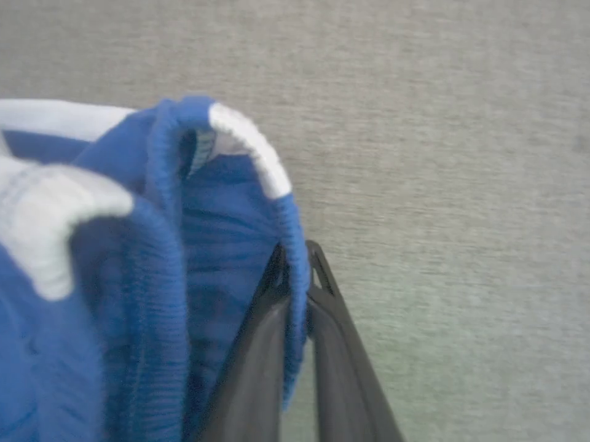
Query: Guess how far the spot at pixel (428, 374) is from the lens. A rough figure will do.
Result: 10cm
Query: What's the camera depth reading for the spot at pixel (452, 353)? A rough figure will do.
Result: 10cm
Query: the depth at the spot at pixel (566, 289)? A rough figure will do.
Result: 11cm
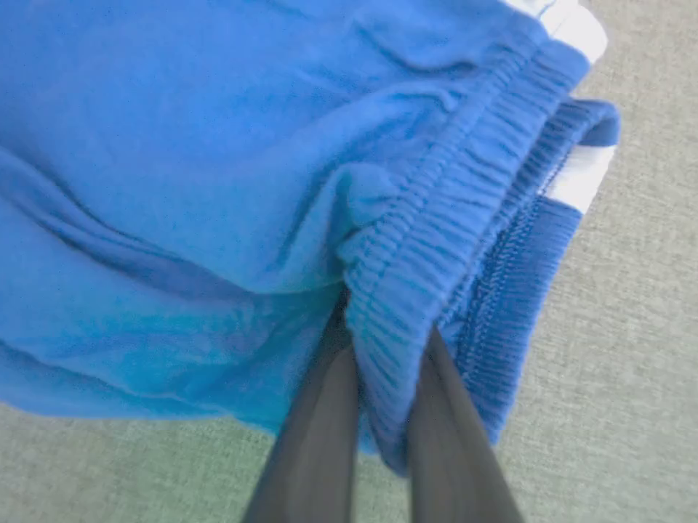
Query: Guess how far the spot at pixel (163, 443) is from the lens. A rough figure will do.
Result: 11cm
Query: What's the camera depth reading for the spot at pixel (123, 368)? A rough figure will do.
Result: 11cm
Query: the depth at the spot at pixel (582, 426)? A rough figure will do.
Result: 11cm
